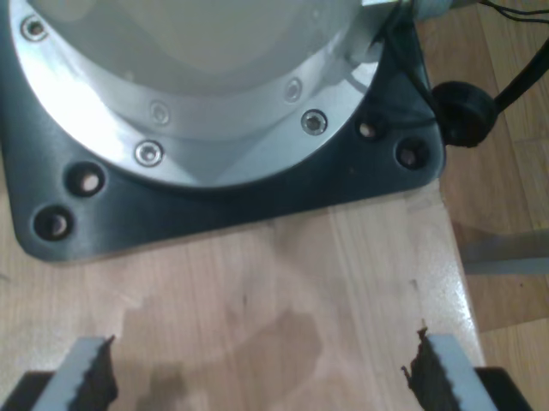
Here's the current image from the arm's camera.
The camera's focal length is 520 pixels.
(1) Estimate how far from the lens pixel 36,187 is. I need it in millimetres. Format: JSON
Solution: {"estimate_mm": 173}
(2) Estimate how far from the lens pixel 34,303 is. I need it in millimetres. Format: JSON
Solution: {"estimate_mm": 173}
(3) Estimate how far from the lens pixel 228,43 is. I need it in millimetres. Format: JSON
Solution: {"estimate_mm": 77}
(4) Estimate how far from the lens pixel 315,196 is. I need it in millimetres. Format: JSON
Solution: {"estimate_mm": 163}
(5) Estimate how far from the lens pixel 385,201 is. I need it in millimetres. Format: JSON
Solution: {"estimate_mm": 188}
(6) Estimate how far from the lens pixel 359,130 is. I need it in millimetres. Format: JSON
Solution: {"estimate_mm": 167}
